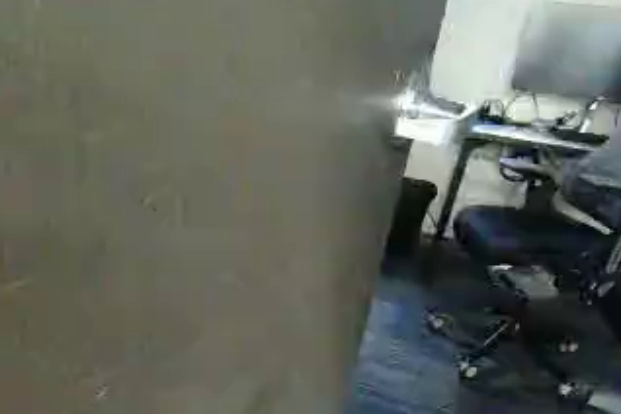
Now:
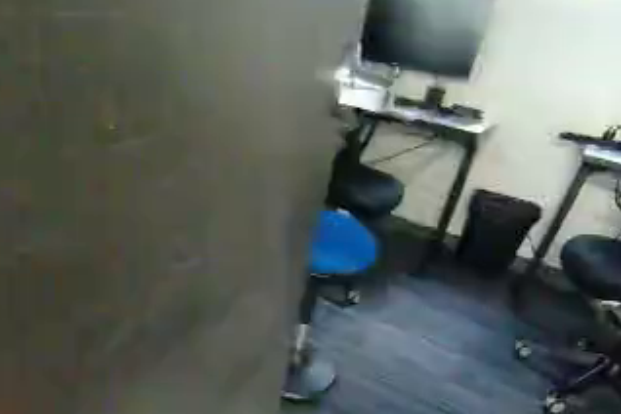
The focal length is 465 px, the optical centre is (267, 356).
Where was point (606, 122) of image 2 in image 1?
[480, 98]
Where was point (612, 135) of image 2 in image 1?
[487, 110]
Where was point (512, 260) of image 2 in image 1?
[418, 237]
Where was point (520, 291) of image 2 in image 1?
[429, 266]
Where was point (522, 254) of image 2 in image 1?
[425, 230]
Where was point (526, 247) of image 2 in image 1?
[428, 222]
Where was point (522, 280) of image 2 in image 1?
[429, 254]
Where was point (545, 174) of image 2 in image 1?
[436, 154]
